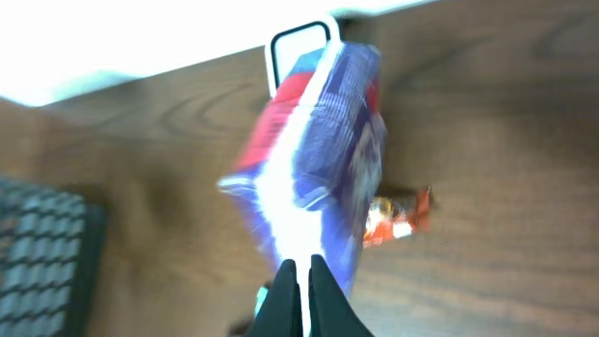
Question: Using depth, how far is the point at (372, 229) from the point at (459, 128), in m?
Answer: roughly 0.139 metres

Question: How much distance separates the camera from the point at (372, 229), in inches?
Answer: roughly 12.3 inches

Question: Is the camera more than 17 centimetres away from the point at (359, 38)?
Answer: yes

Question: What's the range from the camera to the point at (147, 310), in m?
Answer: roughly 0.451 metres

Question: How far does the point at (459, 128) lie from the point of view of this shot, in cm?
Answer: roughly 32.4 centimetres

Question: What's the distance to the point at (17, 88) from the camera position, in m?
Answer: roughly 0.694 metres

